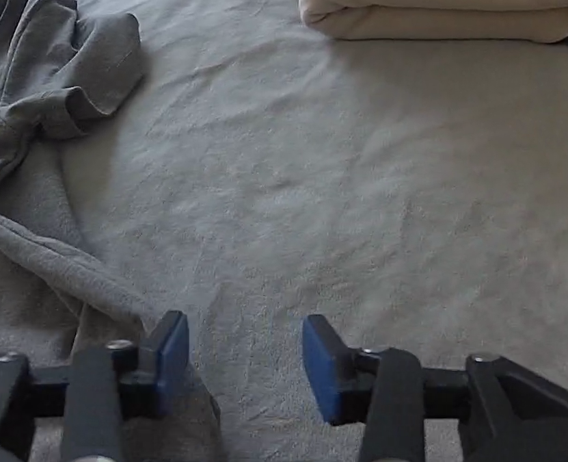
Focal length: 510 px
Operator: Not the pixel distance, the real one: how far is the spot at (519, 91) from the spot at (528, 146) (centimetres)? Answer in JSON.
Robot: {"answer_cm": 4}
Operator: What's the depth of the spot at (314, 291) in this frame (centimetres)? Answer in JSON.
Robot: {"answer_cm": 24}
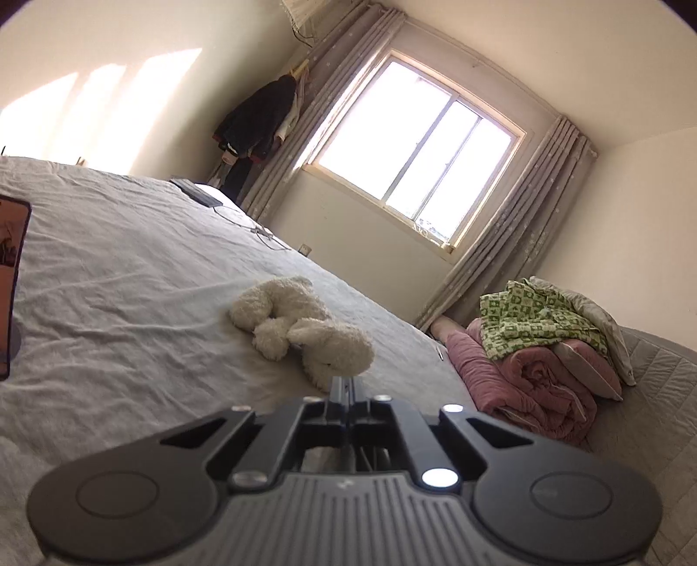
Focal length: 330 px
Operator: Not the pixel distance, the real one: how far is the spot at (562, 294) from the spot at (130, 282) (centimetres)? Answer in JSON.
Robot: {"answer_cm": 140}
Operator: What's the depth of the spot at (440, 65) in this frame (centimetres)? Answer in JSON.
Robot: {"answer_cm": 215}
